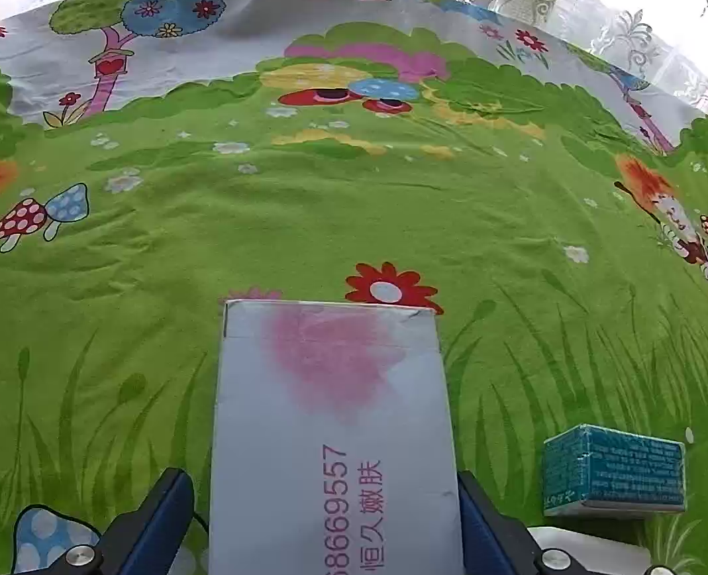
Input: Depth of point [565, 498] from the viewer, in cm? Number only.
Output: 11.4
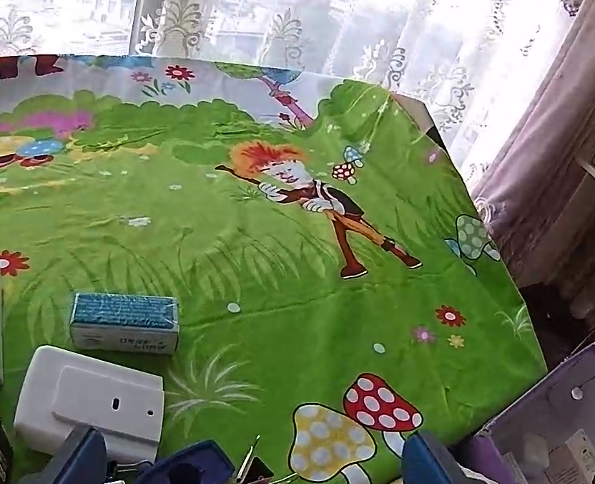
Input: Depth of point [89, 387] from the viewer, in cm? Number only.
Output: 21.4
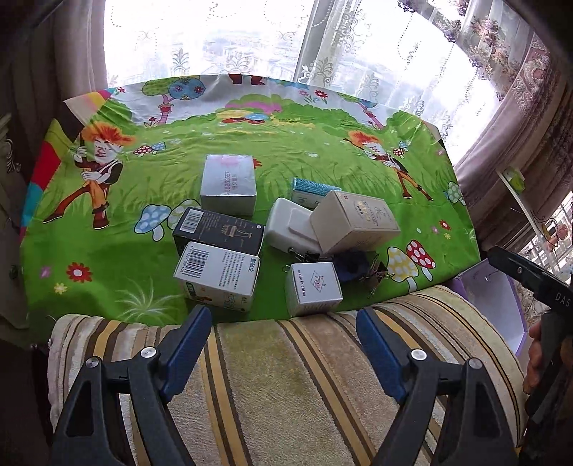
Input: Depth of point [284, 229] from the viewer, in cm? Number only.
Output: 23.5
